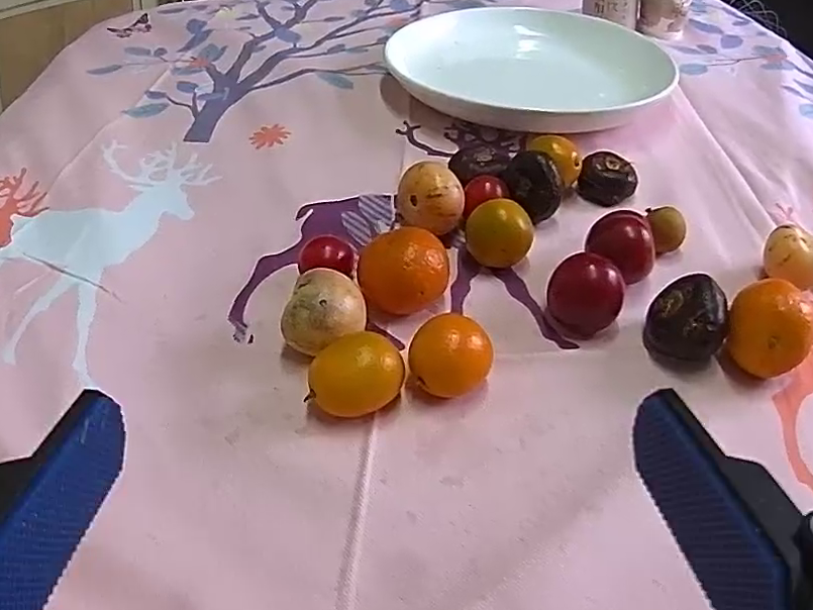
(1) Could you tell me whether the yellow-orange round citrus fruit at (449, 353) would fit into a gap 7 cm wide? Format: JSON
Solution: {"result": true}
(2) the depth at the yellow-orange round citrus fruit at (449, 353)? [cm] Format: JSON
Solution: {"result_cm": 25.8}
